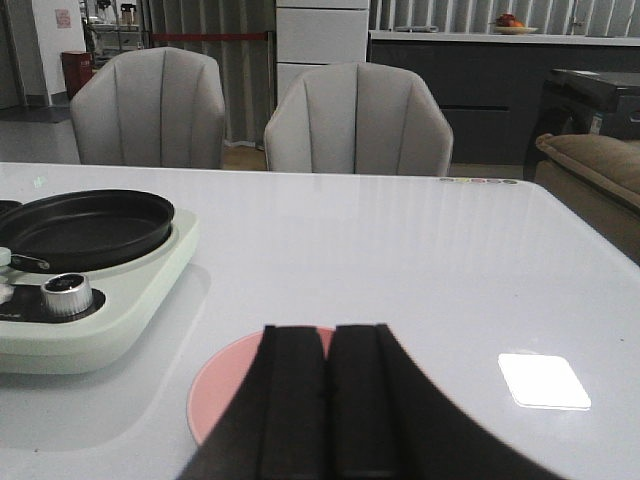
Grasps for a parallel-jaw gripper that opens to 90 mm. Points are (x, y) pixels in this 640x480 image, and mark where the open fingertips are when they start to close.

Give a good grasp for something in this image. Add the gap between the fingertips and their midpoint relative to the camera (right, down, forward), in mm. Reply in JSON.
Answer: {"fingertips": [[26, 310], [107, 292]], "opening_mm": 55, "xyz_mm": [-188, 55, 375]}

